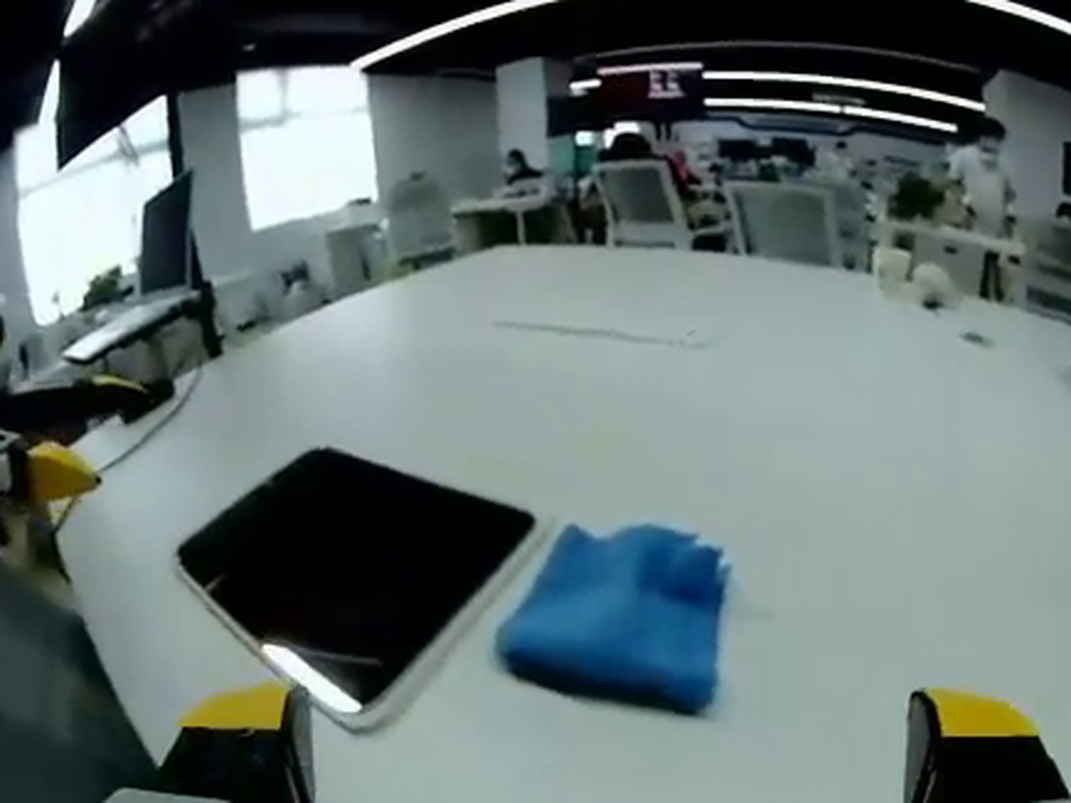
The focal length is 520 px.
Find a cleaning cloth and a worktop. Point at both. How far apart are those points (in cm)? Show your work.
Cleaning cloth: pixel (614, 614), depth ≈ 21.6 cm
Worktop: pixel (828, 476), depth ≈ 32.7 cm
Difference across the image ≈ 16.1 cm
Depth difference = 32.7 − 21.6 = 11.1 cm
Total distance = √(difference across the image² + depth difference²) = √(16.1² + 11.1²) = 19.6 cm
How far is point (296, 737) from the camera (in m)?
0.081
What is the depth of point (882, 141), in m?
4.188
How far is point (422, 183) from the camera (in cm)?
344.5
